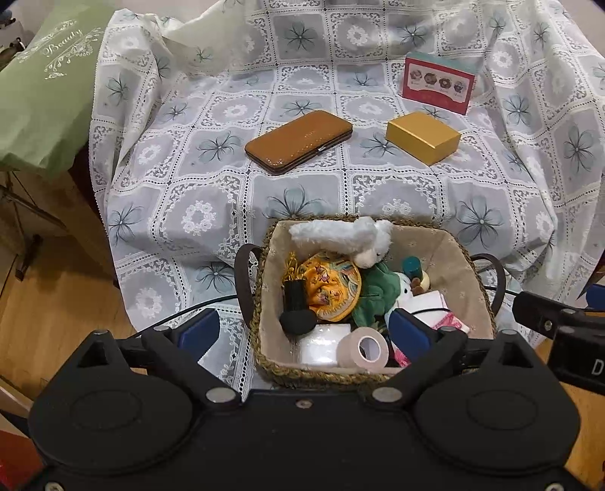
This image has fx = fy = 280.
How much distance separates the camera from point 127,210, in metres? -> 0.33 m.
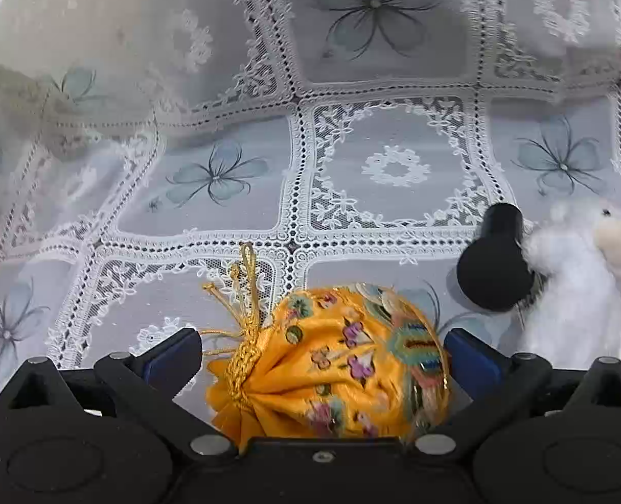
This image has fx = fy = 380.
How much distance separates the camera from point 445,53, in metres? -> 0.20 m.
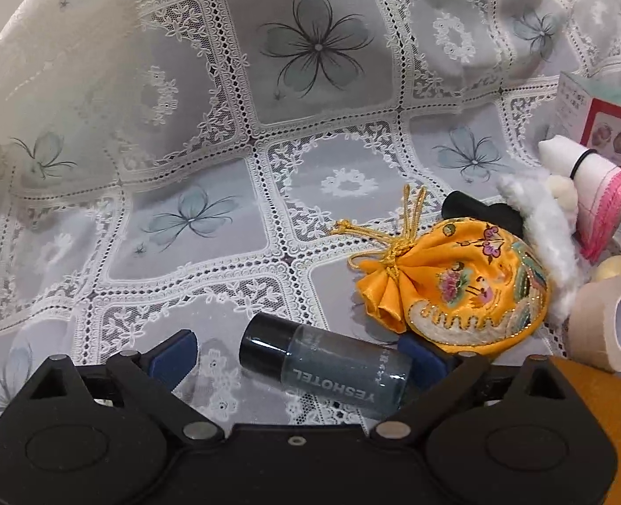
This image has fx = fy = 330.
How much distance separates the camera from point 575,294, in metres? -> 0.12 m.
